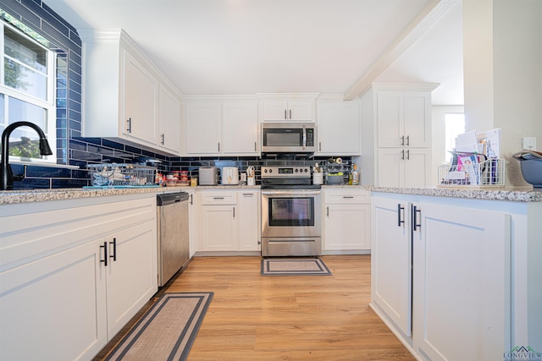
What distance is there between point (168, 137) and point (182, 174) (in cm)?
60

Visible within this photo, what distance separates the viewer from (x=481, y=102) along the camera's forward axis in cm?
145

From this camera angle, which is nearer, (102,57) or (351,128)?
(102,57)

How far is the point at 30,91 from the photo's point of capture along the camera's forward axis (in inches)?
65.9

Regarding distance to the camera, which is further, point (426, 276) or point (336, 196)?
point (336, 196)

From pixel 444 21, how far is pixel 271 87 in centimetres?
183

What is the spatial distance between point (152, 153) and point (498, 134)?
10.9ft

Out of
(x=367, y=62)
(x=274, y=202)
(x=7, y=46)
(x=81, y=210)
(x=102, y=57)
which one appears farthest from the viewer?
(x=274, y=202)

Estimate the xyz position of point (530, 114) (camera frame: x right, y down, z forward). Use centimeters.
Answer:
(153, -39, 139)

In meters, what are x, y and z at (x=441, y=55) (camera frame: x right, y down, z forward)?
(1.72, -1.26, 2.37)

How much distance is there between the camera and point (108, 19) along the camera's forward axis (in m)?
1.81

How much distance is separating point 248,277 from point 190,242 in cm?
87

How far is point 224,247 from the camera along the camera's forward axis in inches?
120

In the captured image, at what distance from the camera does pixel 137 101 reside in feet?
7.35

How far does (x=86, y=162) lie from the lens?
80.7 inches

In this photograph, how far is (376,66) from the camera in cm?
246

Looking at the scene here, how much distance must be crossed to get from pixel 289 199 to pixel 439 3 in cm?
222

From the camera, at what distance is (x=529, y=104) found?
139cm

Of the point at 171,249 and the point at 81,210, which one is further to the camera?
the point at 171,249

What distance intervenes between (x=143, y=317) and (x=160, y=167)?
2109 mm

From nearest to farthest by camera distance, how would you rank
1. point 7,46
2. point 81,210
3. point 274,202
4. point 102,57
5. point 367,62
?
point 81,210 < point 7,46 < point 102,57 < point 367,62 < point 274,202

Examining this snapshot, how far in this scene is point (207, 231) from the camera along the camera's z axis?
9.96ft

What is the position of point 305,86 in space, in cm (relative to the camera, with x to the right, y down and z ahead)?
(45, -122, 307)
